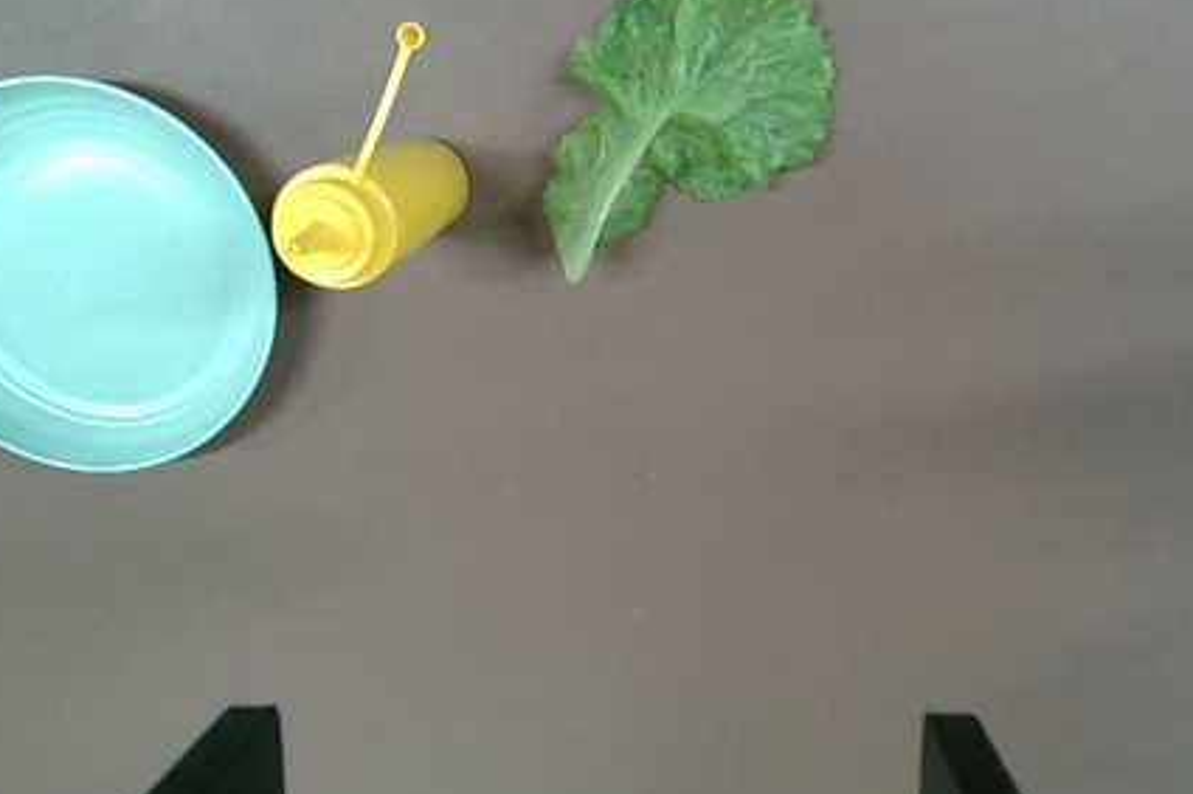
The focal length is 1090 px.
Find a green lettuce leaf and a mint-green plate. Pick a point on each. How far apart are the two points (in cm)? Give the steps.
Green lettuce leaf: at (699, 97), depth ≈ 51.1 cm
Mint-green plate: at (74, 274), depth ≈ 55.0 cm
Offset across the image ≈ 32.7 cm
Depth offset = 55.0 − 51.1 = 3.9 cm
Total distance = √(offset across the image² + depth offset²) = √(32.7² + 3.9²) = 32.9 cm
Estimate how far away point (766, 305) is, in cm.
55.9
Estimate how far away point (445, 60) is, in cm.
52.9
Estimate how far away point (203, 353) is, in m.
0.558
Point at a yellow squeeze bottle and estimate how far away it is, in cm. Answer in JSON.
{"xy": [372, 212], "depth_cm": 40.5}
